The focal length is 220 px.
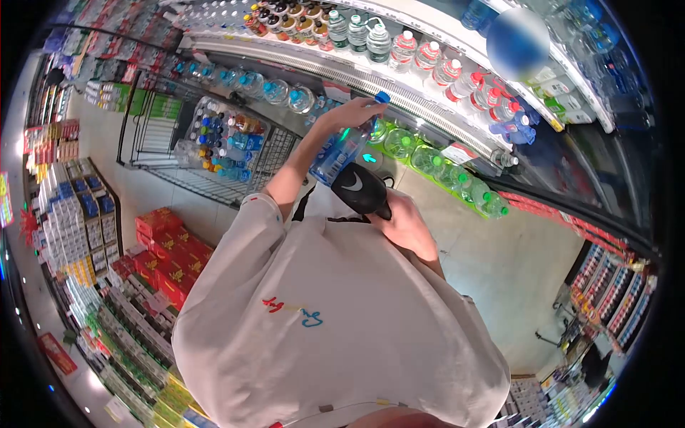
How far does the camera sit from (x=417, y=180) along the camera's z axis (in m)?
1.388

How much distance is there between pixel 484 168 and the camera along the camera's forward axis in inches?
40.40

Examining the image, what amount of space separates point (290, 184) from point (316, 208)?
155 millimetres

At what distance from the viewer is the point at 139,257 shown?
1223 millimetres

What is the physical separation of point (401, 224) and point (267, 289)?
0.234 metres

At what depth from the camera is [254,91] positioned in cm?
125.7

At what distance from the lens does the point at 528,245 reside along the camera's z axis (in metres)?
1.168

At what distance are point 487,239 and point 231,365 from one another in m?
1.723

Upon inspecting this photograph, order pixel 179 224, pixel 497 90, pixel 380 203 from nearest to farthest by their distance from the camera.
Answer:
pixel 380 203
pixel 497 90
pixel 179 224

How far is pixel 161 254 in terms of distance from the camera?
1301 mm

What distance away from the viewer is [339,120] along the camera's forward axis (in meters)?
0.371

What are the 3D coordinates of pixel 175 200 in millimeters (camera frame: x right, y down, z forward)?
(-1510, -10, 1726)

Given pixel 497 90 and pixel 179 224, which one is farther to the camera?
pixel 179 224

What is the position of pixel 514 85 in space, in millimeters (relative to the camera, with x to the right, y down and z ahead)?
(675, -425, 504)

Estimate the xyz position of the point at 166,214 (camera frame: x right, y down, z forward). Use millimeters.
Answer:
(-1560, 125, 1637)

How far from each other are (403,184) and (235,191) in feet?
3.390

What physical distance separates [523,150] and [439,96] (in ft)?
1.864

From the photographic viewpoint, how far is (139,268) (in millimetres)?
1156

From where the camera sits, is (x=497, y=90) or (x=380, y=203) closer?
(x=380, y=203)

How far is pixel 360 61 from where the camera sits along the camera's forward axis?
898mm

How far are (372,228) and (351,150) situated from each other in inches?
6.11

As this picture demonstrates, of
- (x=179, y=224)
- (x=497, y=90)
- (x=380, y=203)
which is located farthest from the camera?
(x=179, y=224)
